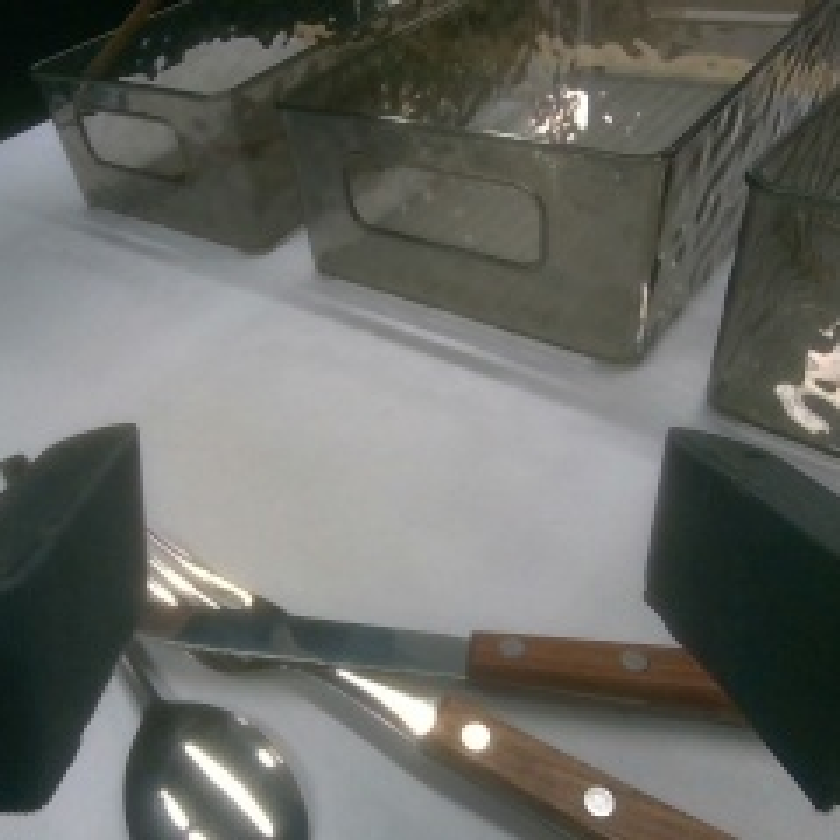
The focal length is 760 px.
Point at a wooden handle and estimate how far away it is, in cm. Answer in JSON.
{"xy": [652, 673], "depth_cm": 16.8}
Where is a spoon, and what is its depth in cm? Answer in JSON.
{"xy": [208, 782], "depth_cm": 17.7}
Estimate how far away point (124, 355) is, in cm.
32.0
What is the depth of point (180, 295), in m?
0.348
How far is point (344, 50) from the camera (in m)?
0.349
